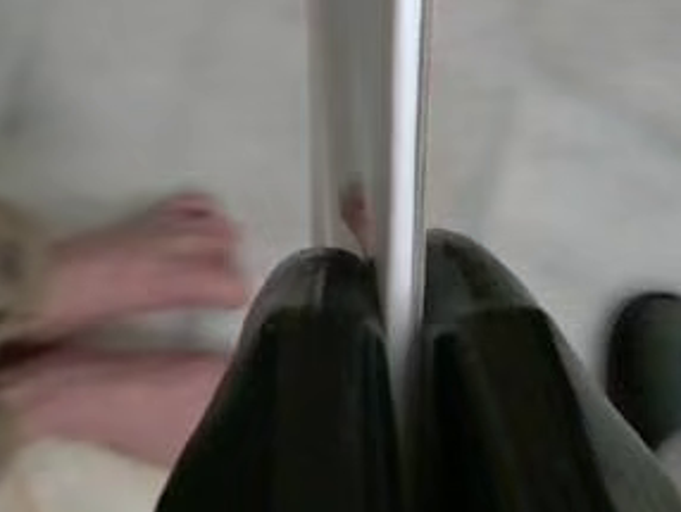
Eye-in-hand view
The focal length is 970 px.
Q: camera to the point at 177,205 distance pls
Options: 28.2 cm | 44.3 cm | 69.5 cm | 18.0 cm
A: 69.5 cm
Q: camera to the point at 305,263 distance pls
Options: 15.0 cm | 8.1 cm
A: 8.1 cm
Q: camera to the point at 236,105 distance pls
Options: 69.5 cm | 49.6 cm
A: 69.5 cm
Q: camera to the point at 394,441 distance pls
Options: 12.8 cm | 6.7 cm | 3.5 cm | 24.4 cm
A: 6.7 cm
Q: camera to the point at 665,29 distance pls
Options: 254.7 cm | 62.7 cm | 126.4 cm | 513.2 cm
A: 62.7 cm
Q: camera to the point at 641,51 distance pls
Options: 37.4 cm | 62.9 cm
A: 62.9 cm
